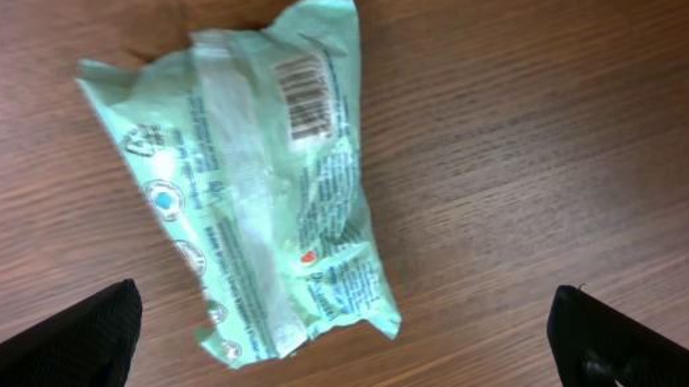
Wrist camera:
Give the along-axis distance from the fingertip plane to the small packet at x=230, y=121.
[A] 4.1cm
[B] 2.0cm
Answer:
[A]
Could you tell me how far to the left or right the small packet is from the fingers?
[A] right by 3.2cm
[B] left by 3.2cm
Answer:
[B]
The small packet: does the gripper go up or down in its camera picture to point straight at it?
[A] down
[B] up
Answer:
[B]
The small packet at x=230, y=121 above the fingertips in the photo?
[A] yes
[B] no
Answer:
[A]
